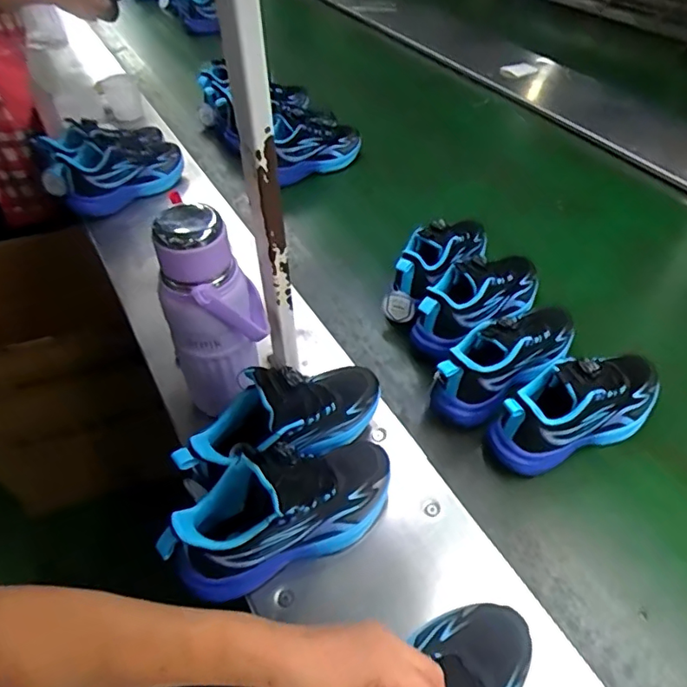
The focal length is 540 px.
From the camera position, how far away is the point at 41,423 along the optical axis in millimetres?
1169

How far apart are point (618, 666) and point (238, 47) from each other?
61.7cm

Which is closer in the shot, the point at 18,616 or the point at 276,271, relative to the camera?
the point at 18,616

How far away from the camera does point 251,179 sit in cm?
48.5

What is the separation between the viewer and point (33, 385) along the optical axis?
1081 mm

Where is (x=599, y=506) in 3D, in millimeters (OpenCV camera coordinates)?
(287, 182, 600)

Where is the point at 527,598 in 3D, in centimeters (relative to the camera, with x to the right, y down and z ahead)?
(33.3, 46.0, 97.2)

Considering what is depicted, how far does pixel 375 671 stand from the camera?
1.080 feet

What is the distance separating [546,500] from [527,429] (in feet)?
0.28

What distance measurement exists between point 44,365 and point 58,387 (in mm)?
59

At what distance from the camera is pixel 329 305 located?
0.86m

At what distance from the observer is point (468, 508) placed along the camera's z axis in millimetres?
610

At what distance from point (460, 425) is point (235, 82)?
44.7 centimetres

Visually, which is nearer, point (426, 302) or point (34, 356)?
point (426, 302)

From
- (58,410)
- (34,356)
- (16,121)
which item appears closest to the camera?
(34,356)

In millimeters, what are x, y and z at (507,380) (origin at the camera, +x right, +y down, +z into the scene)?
(199, 44, 647)

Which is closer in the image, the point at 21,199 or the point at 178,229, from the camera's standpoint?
the point at 178,229

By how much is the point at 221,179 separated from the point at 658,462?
3.065 ft

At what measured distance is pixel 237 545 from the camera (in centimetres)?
47.3

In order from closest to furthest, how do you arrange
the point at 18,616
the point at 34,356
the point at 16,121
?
the point at 18,616 < the point at 34,356 < the point at 16,121

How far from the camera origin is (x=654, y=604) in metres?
0.53

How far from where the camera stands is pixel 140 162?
1002 mm

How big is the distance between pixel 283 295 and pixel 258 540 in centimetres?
24.9
